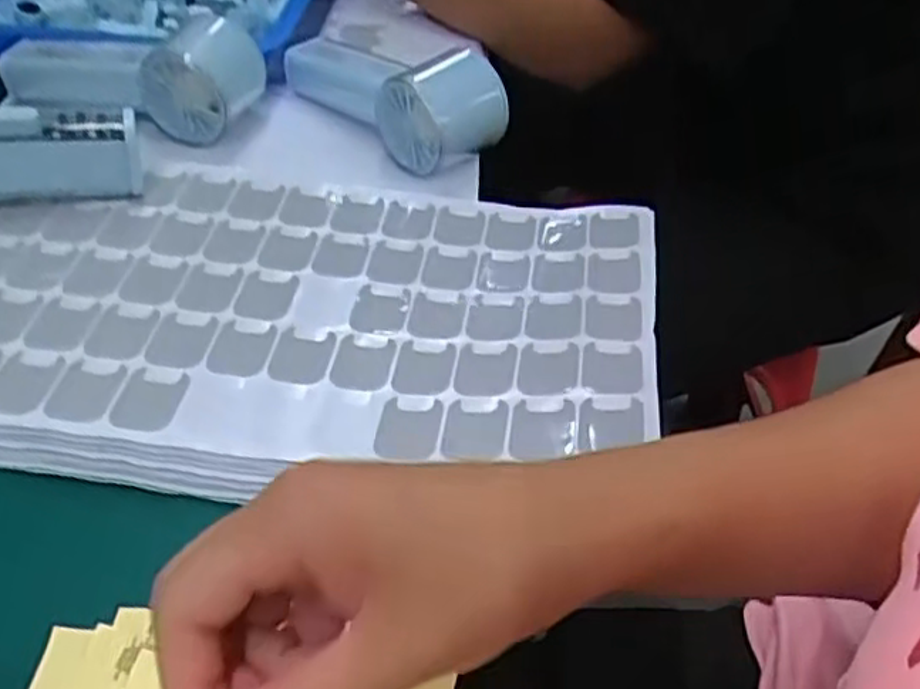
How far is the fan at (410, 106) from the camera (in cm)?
55.9
